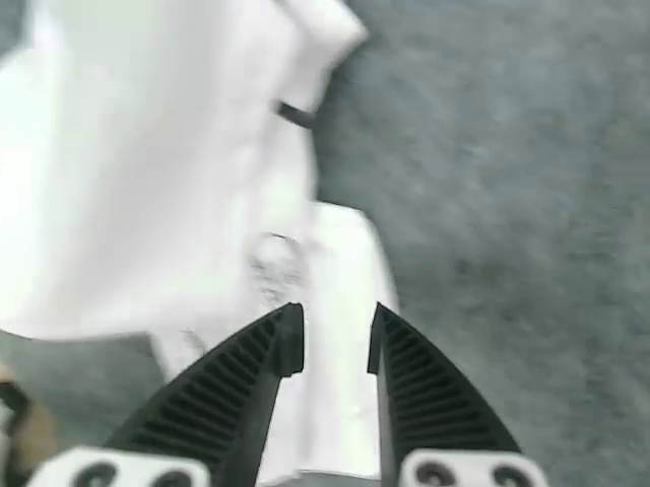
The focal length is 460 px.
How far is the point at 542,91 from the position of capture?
0.550 ft

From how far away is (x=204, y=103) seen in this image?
15.8 centimetres

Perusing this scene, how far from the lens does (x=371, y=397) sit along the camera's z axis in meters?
0.19

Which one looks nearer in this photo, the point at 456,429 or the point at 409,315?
the point at 456,429

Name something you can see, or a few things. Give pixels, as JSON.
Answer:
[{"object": "faint round emblem", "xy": [272, 266]}]

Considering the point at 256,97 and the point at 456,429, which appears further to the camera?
the point at 256,97

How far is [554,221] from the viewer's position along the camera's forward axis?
178mm

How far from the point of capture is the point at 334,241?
17.7 centimetres

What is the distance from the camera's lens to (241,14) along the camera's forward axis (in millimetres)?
155

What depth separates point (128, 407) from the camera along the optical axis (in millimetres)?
196

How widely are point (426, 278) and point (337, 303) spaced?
0.122 ft

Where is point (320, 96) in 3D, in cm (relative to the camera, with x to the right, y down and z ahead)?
(-0.5, -5.4, 16.9)

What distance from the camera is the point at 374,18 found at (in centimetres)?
16.2

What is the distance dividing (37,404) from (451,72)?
0.707 feet

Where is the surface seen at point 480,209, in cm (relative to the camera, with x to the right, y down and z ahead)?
(5.7, -1.3, 17.8)

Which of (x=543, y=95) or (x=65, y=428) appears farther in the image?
(x=65, y=428)

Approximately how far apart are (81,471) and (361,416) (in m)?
0.14

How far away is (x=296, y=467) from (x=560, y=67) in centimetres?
19.0
